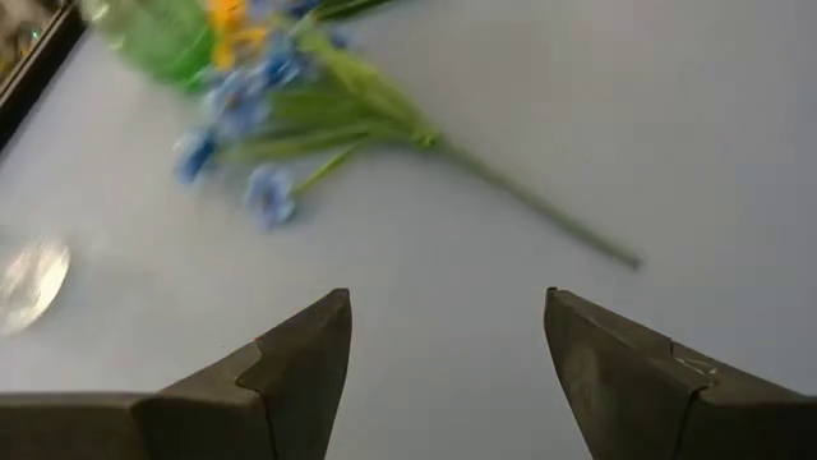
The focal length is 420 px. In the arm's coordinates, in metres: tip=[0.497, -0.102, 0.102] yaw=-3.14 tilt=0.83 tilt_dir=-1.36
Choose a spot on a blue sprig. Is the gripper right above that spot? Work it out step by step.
Blue sprig: pixel (319, 115)
Where the gripper would land: (481, 366)
Error right in the picture ~ -0.090 m
Error up in the picture ~ 0.154 m
Picture right, in the arm's axes = (cos(yaw), sin(yaw)) = (cos(-3.14), sin(-3.14)) = (-1.000, -0.002)
Picture up, in the arm's axes = (-sin(yaw), cos(yaw)) = (0.002, -1.000)
Move = error right * picture right + error up * picture up = -0.090 * (-1.000, -0.002) + 0.154 * (0.002, -1.000) = (0.090, -0.154) m
Goal = tip + move = (0.497, -0.102) + (0.090, -0.154) = (0.587, -0.256) m
Distance to move = sqrt(0.090**2 + (-0.154)**2) = 0.178 m
Lined up (within 0.02 m)? 0.178 >= 0.02, so no
